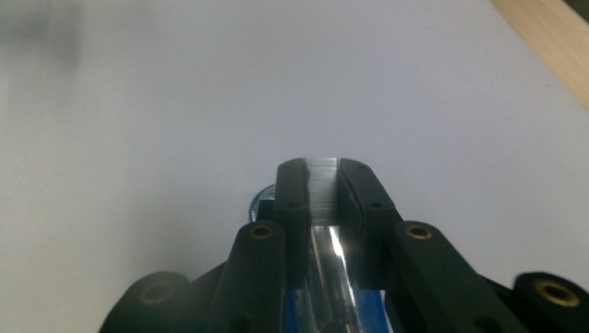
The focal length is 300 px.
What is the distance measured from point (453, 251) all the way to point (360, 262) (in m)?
0.022

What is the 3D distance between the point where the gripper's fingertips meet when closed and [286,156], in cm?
7.5

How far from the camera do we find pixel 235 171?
7.09 inches

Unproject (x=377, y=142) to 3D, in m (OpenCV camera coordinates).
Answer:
(0.052, -0.015, 0.190)

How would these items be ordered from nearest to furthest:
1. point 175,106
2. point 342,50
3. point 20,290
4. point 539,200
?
point 20,290 → point 539,200 → point 175,106 → point 342,50

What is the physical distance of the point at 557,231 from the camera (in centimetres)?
16.1

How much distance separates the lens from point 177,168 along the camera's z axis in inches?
7.15

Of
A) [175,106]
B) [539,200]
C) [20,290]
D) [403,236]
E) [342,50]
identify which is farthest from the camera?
[342,50]

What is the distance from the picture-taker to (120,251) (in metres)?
0.157

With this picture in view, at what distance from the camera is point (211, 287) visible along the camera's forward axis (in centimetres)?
6.2

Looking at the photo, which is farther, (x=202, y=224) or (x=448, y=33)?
(x=448, y=33)

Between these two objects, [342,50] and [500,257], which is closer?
[500,257]

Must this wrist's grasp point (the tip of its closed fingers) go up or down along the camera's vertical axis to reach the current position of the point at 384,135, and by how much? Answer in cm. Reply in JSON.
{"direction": "up", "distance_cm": 2.6}

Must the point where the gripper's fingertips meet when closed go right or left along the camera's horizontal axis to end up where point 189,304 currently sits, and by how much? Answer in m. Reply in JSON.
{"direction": "left", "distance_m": 0.028}

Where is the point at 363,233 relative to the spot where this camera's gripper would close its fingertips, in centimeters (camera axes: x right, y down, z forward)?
(0.8, 1.0, -3.9)

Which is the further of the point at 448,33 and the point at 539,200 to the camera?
the point at 448,33

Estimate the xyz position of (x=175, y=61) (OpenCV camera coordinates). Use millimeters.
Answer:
(-90, -79, 228)

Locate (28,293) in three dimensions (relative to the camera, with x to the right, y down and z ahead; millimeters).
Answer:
(-130, 63, 147)

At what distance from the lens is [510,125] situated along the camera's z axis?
19.5 cm

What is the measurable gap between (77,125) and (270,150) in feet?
0.430

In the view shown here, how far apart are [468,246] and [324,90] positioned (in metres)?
0.130

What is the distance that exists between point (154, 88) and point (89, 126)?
50 mm

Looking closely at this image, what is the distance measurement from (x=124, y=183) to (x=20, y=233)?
0.187 feet

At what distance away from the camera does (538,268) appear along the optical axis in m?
0.151

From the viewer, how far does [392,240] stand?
6.8 centimetres

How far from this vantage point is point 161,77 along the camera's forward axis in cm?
22.0

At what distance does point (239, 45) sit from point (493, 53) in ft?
0.642
